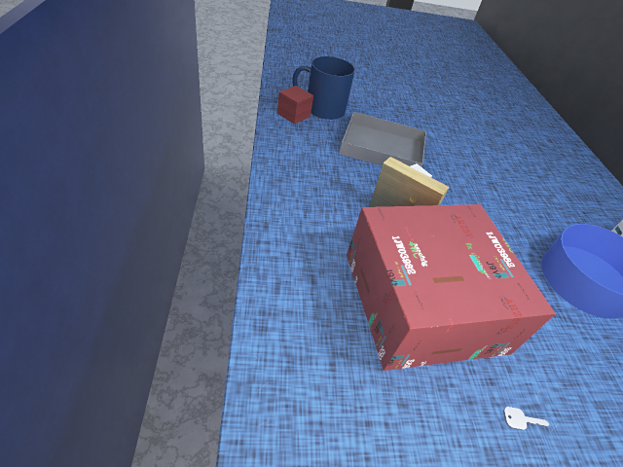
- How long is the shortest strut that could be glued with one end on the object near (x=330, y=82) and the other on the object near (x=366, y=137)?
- 2.6 centimeters
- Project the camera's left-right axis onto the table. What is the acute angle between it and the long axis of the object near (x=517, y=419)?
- 7 degrees
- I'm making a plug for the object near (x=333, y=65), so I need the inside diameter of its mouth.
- 8.4 centimeters
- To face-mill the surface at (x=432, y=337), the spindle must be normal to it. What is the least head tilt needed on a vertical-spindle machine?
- 90 degrees
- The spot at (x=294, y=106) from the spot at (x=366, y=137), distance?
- 15.6 centimeters
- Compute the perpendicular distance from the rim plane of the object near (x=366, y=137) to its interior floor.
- 2.5 centimeters
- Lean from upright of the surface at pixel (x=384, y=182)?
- 0 degrees
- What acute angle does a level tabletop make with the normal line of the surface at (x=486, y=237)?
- 90 degrees
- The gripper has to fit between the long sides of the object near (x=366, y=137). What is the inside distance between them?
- 11.7 centimeters
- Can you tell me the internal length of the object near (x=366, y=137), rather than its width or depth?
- 14.9 centimeters
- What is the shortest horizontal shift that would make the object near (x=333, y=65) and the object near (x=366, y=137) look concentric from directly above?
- 16.6 centimeters
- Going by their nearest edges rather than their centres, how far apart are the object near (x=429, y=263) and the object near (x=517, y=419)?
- 6.0 centimeters
